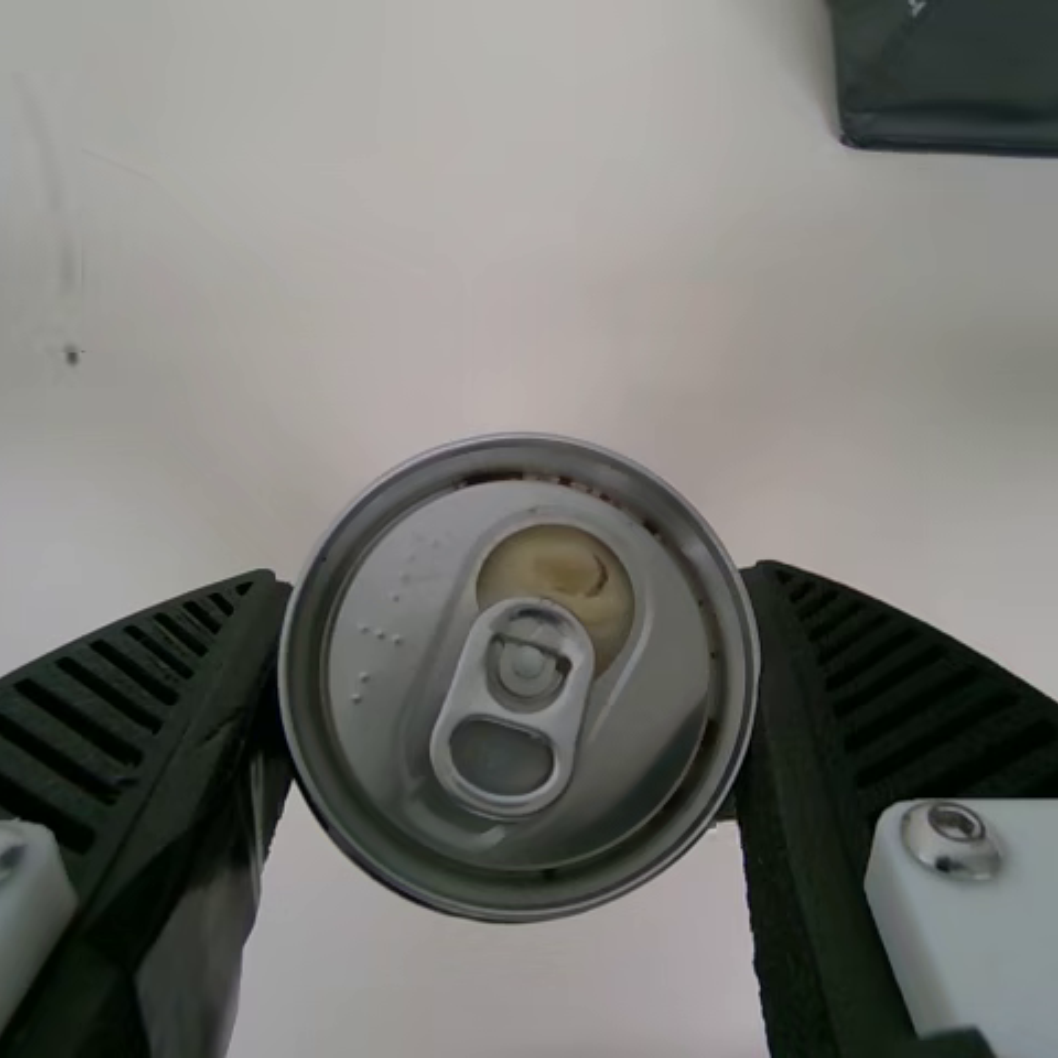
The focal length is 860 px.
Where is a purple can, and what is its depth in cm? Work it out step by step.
Pixel: (523, 748)
Opposite edges: (519, 435), (519, 920)
Apparent size = 920 - 435 = 485 px
Physical size: about 5.8 cm
Depth = focal length * physical size / apparent size = 860 * 5.8 / 485 = 10.3 cm
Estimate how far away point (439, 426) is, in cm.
36.5
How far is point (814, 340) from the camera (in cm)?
40.8
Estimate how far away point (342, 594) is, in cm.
10.7
